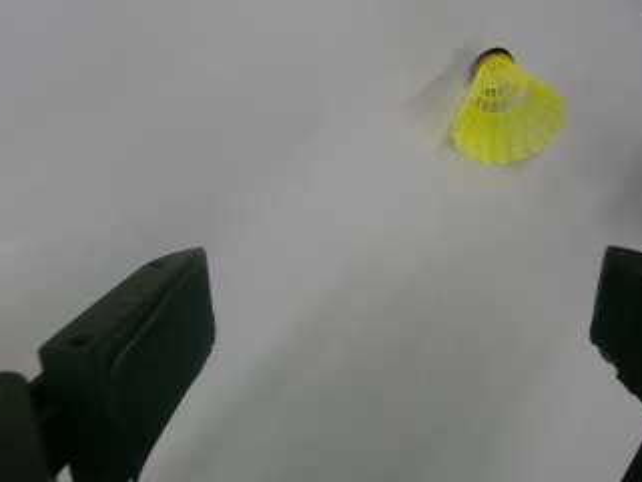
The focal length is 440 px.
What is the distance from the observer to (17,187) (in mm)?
218

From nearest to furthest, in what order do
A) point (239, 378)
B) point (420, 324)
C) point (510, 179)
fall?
point (239, 378)
point (420, 324)
point (510, 179)

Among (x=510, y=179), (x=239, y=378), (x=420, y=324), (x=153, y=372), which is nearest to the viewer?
(x=153, y=372)

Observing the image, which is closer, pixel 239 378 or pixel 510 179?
pixel 239 378

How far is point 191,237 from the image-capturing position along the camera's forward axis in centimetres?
22.9

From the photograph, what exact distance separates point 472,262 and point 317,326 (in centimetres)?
10.4

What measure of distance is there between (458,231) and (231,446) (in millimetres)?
172

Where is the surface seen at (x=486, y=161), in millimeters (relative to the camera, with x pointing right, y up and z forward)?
(110, 53, 281)

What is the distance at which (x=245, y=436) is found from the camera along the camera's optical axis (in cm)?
20.9

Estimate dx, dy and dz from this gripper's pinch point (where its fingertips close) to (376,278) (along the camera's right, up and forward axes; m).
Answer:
(0.012, -0.013, 0.132)

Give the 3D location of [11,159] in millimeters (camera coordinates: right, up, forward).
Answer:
(-148, 39, 221)

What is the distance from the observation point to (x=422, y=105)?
0.284 m

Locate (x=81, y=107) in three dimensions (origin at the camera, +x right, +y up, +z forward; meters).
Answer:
(-0.123, 0.069, 0.235)

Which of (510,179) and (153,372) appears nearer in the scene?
(153,372)

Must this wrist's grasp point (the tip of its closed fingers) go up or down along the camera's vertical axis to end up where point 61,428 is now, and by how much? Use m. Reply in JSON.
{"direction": "down", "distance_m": 0.019}

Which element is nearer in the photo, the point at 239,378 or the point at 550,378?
the point at 239,378

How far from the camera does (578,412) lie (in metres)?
0.250

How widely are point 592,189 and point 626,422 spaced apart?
0.158 m

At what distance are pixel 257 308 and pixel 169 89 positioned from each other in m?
0.131

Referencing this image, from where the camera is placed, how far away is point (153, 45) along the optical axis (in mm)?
253

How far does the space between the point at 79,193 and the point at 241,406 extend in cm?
13.1

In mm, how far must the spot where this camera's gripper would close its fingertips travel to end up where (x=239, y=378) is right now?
133

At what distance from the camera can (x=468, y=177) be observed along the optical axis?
277mm

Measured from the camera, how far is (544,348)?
25.6cm

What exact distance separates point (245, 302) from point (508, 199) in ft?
0.592

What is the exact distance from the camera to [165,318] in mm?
78

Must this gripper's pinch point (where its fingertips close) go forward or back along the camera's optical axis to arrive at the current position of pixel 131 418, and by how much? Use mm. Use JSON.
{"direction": "back", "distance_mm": 44}
